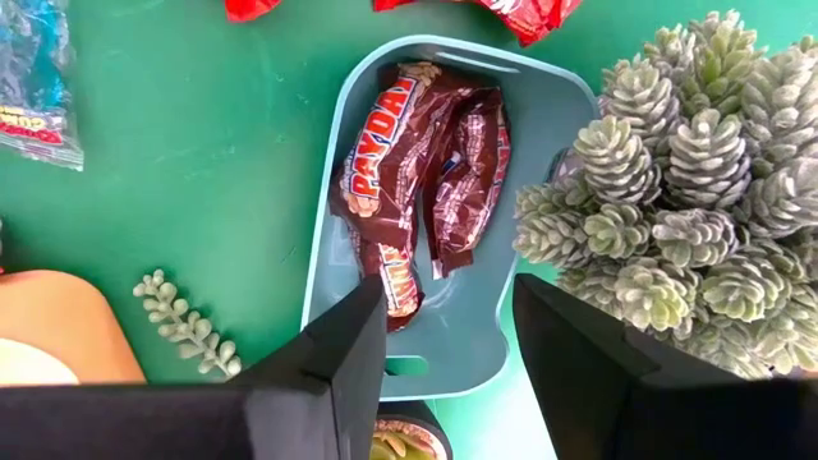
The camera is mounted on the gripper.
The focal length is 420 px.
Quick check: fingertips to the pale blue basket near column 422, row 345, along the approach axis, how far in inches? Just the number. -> 3.6
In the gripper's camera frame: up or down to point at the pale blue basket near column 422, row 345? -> down
